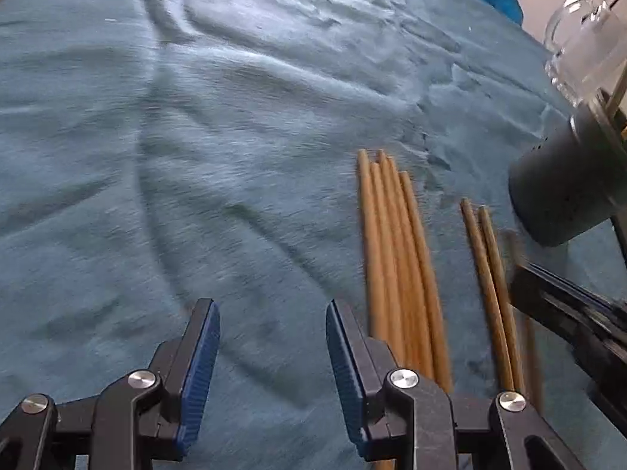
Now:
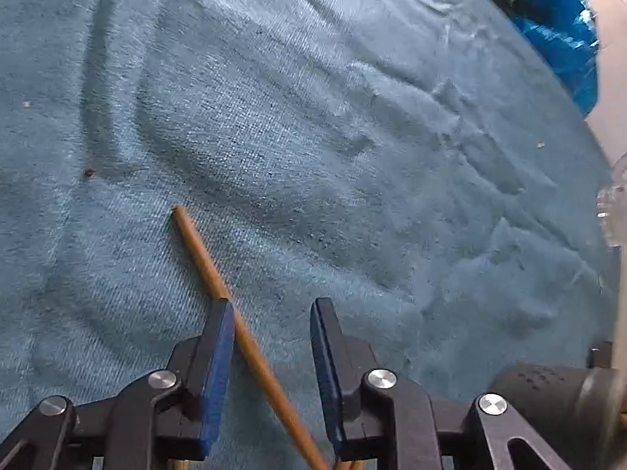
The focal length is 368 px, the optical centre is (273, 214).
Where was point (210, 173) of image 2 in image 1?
[243, 36]
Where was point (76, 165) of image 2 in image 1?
[156, 40]
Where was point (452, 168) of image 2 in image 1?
[400, 35]
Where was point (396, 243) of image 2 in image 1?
[379, 69]
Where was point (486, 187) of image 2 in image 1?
[432, 46]
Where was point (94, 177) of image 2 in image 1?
[169, 43]
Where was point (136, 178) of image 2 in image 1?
[197, 42]
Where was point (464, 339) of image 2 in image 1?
[464, 132]
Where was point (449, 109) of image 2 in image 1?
[384, 7]
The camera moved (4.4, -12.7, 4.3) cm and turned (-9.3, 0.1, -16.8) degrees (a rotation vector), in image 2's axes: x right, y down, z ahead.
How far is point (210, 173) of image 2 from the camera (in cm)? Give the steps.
Same point in image 1: (243, 36)
Lens distortion: too large to triangulate
Depth by eye ≈ 14.6 cm
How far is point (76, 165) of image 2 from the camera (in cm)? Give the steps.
Same point in image 1: (156, 40)
Lens distortion: too large to triangulate
Depth by eye ≈ 12.6 cm
